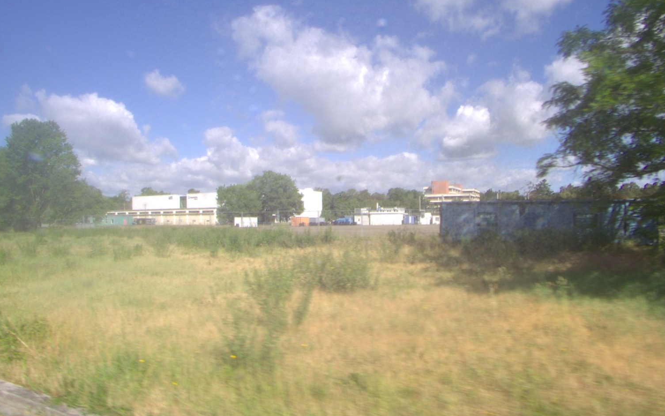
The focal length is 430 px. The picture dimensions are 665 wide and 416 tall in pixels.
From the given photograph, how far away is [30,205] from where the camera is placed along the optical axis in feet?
136

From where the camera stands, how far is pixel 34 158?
41.4 metres

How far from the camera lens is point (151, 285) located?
9.39 m

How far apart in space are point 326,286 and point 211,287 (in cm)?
242

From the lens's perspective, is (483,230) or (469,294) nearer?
(469,294)

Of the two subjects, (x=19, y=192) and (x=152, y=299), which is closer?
(x=152, y=299)

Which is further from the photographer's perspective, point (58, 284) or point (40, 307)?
point (58, 284)

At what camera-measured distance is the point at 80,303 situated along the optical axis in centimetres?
705

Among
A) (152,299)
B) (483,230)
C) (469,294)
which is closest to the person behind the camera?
(152,299)

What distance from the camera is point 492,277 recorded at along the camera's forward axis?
31.0ft

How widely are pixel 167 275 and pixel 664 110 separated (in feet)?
35.2

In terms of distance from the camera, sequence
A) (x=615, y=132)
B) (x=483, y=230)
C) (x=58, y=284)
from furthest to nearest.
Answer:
1. (x=483, y=230)
2. (x=615, y=132)
3. (x=58, y=284)

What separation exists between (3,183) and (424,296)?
169ft

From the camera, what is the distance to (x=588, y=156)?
34.4ft

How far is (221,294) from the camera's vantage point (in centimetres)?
830

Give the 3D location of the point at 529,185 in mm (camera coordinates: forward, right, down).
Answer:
(16534, 7238, -770)

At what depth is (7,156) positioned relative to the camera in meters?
39.9

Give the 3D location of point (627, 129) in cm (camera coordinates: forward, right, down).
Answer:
(999, 645, -165)

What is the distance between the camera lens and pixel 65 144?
4591cm

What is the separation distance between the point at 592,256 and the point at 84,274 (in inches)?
511

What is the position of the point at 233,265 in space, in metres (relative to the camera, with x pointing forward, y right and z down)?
(13.54, -3.16, 1.77)

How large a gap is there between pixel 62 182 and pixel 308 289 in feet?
144

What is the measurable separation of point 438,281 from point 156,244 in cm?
1493
